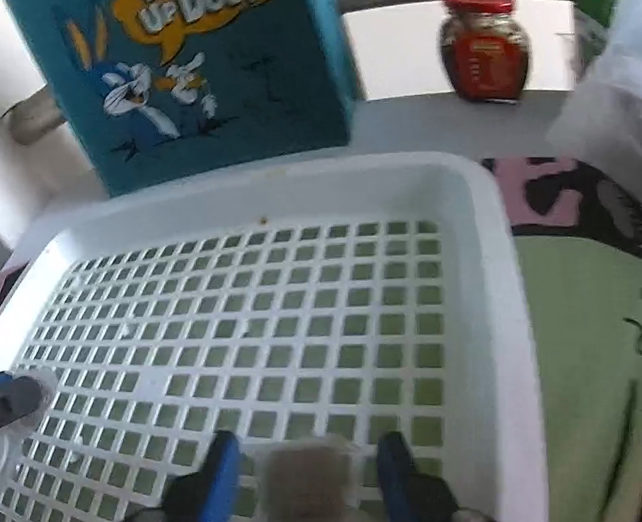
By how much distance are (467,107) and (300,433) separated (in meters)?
0.310

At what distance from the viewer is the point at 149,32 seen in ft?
0.933

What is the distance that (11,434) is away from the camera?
0.520 ft

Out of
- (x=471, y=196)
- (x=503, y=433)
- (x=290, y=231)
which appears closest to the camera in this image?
(x=503, y=433)

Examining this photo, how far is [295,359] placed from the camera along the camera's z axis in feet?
0.544

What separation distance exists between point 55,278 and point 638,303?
37.1cm

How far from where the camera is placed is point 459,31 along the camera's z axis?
0.972 ft

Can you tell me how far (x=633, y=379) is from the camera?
0.126m

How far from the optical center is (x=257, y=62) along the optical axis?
296mm

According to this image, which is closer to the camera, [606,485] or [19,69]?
[606,485]

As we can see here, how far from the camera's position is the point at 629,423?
115 millimetres

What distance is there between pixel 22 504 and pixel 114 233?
192 millimetres

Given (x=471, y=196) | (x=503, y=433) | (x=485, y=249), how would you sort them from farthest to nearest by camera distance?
(x=471, y=196) → (x=485, y=249) → (x=503, y=433)

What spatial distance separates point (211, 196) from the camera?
242 millimetres

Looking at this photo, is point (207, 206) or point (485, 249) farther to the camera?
point (207, 206)

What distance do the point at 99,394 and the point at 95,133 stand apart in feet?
0.893

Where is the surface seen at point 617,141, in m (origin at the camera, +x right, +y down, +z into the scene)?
(0.172, -0.079, 0.188)

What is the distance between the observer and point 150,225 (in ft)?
0.851

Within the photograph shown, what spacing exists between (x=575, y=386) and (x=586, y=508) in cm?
4.9

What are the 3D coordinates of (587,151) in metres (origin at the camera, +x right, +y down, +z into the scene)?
(0.170, -0.078, 0.219)

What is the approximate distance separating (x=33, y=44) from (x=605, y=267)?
45.5 centimetres

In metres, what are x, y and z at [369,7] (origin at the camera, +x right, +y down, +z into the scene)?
(0.047, -0.251, 0.344)

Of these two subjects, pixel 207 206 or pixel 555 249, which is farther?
pixel 207 206
